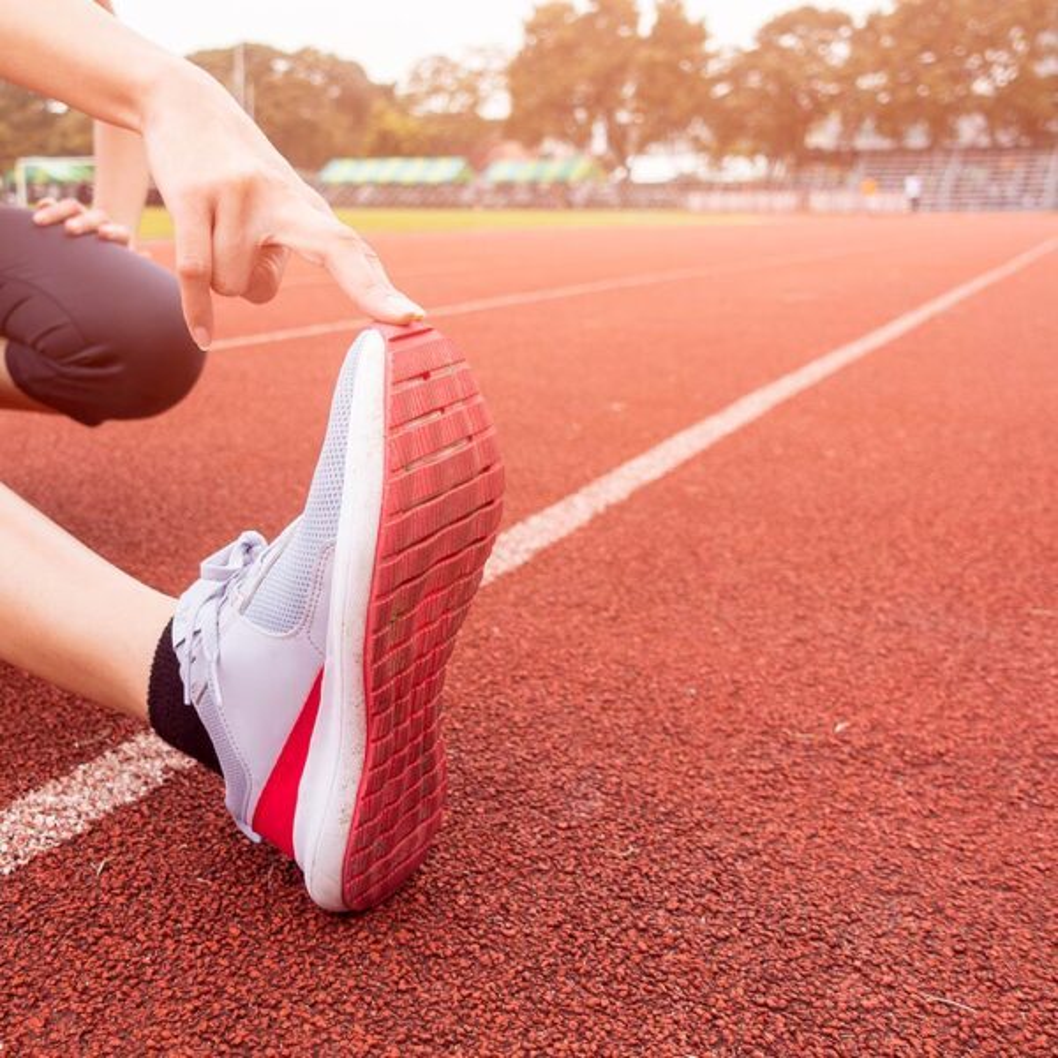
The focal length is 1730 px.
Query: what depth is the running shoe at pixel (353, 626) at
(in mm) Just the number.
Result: 739
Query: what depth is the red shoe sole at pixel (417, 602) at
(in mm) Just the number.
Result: 757
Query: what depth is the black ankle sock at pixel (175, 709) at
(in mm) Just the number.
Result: 806
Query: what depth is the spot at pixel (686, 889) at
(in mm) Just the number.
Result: 853
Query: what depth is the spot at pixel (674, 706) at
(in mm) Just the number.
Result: 1059
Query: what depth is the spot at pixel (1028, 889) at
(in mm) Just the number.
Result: 867
